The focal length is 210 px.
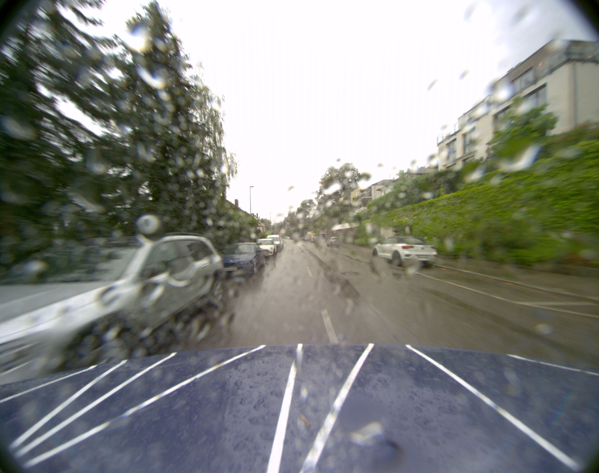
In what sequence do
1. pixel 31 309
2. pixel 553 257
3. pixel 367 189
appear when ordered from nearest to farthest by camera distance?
1. pixel 31 309
2. pixel 553 257
3. pixel 367 189

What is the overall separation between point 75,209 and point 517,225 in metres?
16.0

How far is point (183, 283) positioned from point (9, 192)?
6.95m

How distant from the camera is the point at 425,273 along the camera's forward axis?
30.8 ft

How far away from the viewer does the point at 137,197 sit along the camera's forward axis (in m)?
9.63

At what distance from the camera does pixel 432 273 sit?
9.20 m

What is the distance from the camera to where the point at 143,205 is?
9.44 m

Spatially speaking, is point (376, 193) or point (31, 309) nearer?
point (31, 309)

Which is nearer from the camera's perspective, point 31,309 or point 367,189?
point 31,309

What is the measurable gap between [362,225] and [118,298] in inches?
1342

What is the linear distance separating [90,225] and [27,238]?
2.39 metres

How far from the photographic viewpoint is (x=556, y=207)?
857 centimetres

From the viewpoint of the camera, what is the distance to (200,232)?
12418mm

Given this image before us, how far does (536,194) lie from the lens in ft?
30.3

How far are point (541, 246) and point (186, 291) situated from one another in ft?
44.3

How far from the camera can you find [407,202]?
2072 cm

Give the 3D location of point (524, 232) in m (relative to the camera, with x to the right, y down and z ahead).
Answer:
(9.54, -0.28, 8.94)

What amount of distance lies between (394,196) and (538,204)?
13.9 metres

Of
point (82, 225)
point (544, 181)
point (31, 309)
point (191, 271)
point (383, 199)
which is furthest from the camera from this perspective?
point (383, 199)

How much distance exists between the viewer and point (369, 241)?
83.1 ft

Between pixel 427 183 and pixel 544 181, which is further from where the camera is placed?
pixel 427 183

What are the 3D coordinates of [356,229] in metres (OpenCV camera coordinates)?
(9.19, -1.58, 34.40)

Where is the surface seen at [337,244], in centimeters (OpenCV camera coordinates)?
(499, 74, 2894)
